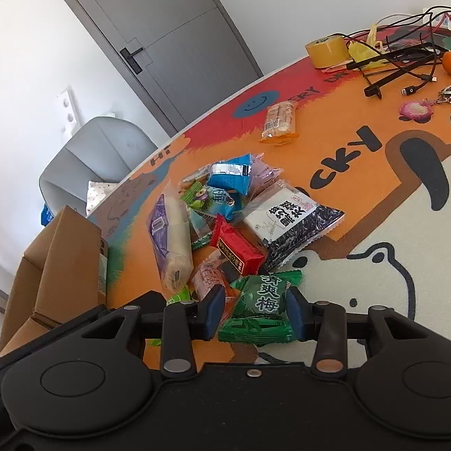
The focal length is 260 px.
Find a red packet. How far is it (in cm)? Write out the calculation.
Position in the image: (237, 250)
Edges: (225, 257), (244, 237)
Size in the image = sqrt((244 - 225)^2 + (257 - 237)^2) = 28 px
Actual size: about 2.4 cm
Distance = focal length * actual size / size in the image = 260 * 2.4 / 28 = 22.3 cm
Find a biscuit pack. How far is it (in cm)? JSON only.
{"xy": [280, 119], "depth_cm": 30.5}
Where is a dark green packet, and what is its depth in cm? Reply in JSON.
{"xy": [260, 305], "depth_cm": 15.8}
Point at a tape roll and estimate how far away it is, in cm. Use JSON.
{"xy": [326, 50], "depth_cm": 38.6}
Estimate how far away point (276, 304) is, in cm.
15.7
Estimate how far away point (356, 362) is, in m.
0.14
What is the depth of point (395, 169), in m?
0.21
